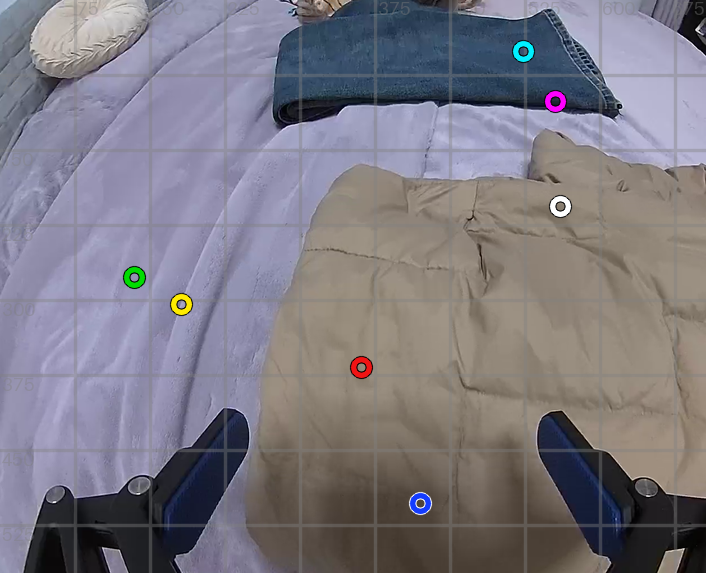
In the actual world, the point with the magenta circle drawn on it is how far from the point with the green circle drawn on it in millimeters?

It comes to 489 millimeters.

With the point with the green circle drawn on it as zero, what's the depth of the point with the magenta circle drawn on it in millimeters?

Looks like 42 millimeters.

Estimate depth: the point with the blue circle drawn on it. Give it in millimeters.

Around 145 millimeters.

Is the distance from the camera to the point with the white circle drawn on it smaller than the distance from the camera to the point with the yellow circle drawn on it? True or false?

True.

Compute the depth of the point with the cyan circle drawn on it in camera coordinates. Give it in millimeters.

350 millimeters.

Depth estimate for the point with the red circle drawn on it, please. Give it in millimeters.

About 179 millimeters.

